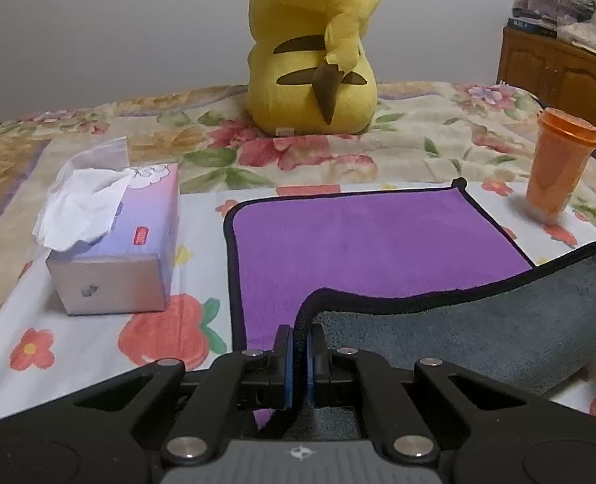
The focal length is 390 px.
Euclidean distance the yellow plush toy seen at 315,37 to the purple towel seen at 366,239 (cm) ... 38.7
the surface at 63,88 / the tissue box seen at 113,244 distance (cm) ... 153.7
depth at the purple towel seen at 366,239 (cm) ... 36.4
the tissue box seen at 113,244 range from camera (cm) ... 25.2
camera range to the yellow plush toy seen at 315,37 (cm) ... 56.3
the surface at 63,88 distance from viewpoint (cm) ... 132.9
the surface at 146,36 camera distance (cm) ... 130.6
